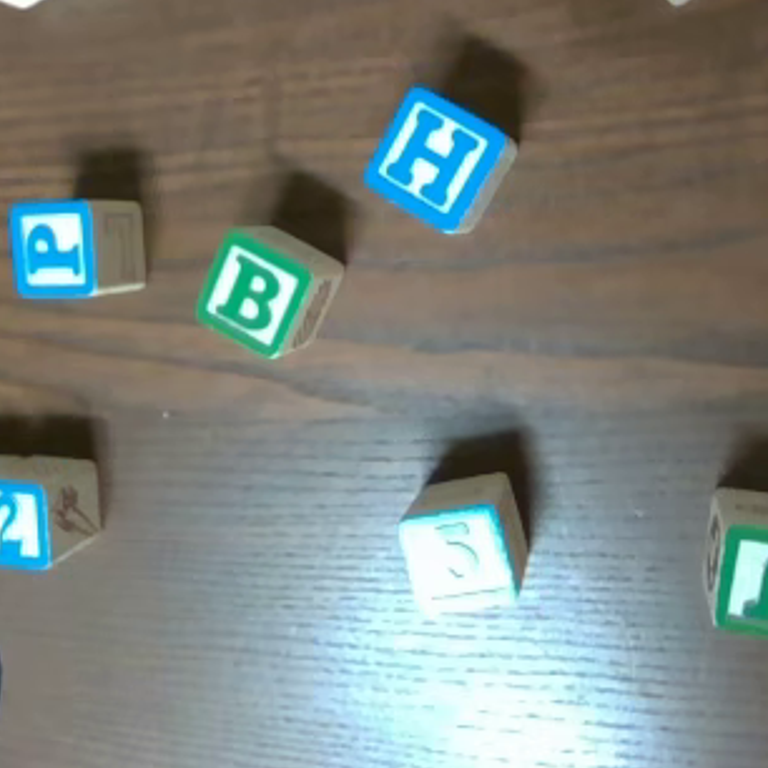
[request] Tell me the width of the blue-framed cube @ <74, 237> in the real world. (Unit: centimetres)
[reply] 4.0 centimetres or so.
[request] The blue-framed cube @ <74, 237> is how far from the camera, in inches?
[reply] I'd say 10.0 inches.
